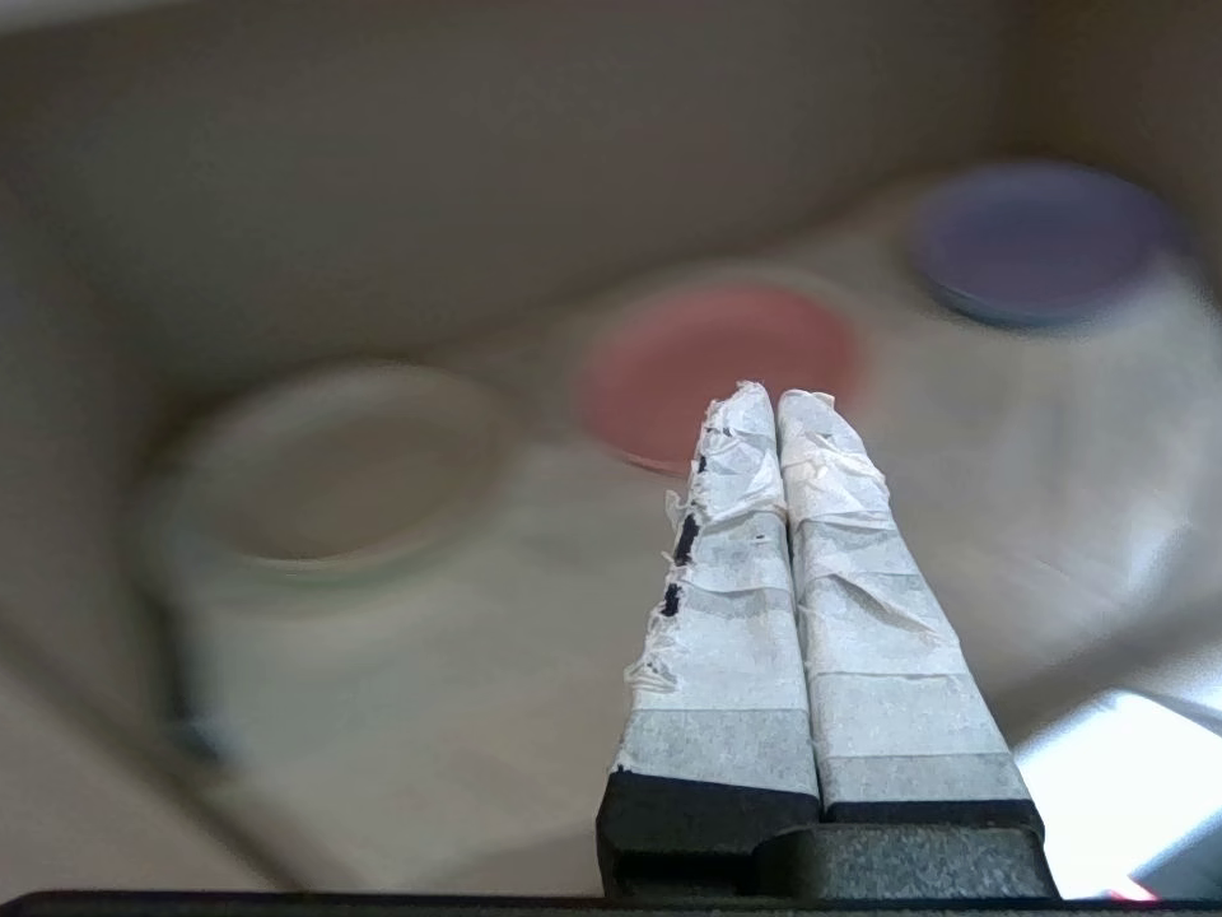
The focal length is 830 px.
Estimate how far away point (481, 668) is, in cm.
47.5
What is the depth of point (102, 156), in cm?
52.7
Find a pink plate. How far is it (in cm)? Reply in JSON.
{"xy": [740, 329], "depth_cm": 62.0}
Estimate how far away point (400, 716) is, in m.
0.47
